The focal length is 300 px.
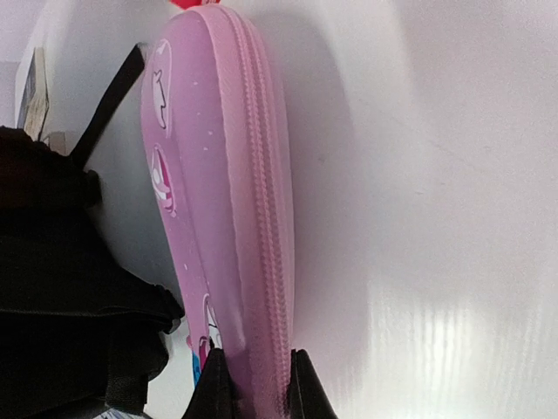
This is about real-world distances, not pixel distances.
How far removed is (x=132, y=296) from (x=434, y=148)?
19.1 cm

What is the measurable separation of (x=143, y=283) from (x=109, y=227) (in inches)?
3.83

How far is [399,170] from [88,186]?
0.268m

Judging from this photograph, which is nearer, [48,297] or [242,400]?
[242,400]

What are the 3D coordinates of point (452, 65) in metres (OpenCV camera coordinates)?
(0.069, -0.056, 0.092)

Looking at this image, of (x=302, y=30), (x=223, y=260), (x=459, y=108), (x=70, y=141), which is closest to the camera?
(x=223, y=260)

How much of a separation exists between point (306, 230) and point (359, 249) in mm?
27

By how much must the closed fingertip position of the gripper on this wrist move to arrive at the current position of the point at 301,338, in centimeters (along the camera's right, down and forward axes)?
(1.4, 2.0, 6.2)

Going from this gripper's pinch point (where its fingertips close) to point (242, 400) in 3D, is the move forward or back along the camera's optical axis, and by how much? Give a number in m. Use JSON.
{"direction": "back", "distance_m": 0.020}

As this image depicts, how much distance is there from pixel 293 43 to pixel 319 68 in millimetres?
20

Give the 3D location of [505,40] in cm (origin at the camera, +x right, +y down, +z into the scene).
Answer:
(8.8, -6.4, 7.7)

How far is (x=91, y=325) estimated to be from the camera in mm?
154

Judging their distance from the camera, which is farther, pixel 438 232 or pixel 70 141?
pixel 70 141

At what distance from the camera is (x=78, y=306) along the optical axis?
143 millimetres

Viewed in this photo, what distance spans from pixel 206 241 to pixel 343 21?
0.109m

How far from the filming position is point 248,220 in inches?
2.81

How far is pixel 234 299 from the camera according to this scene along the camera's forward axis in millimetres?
73

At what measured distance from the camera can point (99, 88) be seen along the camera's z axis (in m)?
0.239

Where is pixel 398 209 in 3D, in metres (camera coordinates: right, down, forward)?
(0.052, 0.000, 0.116)

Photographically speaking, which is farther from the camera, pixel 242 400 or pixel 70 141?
pixel 70 141

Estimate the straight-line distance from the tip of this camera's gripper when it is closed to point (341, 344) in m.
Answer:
0.061

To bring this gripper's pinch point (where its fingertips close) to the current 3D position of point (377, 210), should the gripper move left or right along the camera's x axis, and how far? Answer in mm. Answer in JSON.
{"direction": "right", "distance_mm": 42}

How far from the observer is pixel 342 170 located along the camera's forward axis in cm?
12.7

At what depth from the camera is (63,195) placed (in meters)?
0.224

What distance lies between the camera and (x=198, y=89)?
70 millimetres

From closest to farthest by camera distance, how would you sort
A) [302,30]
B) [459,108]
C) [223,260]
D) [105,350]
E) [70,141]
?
[223,260] → [459,108] → [302,30] → [105,350] → [70,141]

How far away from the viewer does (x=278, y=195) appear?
0.251 ft
